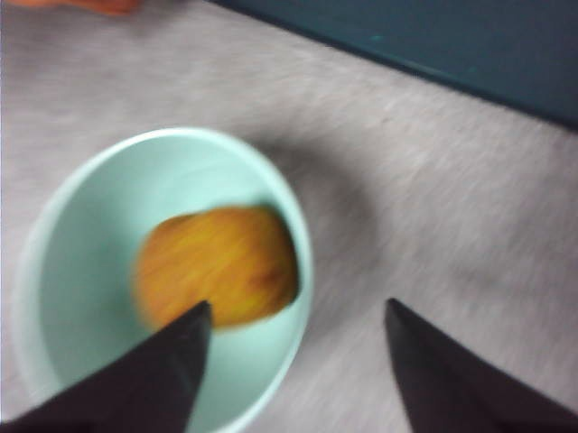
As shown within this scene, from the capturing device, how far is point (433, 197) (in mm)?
188

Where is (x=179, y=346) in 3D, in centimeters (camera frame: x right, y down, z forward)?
(-2.7, 3.1, 9.6)

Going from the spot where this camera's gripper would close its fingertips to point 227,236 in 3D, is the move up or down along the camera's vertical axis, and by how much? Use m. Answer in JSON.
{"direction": "up", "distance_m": 0.021}

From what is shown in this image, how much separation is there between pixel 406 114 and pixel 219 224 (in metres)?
0.105

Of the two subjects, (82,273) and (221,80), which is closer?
(82,273)

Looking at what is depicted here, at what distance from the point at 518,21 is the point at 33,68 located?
281 millimetres

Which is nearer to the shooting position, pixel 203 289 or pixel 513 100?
pixel 203 289

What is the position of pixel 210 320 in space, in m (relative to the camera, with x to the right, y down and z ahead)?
(-0.026, 0.032, 0.125)

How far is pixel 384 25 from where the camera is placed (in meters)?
0.203

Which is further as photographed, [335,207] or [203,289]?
[335,207]

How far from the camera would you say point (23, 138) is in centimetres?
25.4

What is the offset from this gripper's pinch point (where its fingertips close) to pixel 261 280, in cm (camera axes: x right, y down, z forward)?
(-1.5, -0.4, 3.5)

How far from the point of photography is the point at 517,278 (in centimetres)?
17.4

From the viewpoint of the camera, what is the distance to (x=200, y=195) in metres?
0.201

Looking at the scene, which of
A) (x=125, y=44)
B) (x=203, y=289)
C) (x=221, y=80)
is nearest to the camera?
(x=203, y=289)

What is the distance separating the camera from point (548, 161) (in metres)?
0.178

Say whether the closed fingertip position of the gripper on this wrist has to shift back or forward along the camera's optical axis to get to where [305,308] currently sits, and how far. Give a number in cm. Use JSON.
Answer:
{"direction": "forward", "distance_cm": 2.6}

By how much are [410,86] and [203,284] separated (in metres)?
0.135

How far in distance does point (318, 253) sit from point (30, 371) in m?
0.175

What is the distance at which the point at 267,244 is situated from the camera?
6.46 inches

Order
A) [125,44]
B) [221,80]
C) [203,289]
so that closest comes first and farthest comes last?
1. [203,289]
2. [221,80]
3. [125,44]

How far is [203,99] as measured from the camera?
22.6 centimetres

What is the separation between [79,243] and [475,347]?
17.6cm

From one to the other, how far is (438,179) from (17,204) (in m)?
0.240

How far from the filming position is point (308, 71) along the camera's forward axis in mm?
213

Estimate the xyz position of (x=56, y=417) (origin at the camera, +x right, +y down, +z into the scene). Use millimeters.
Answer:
(-40, 34, 68)

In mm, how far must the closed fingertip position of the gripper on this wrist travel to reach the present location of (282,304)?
43
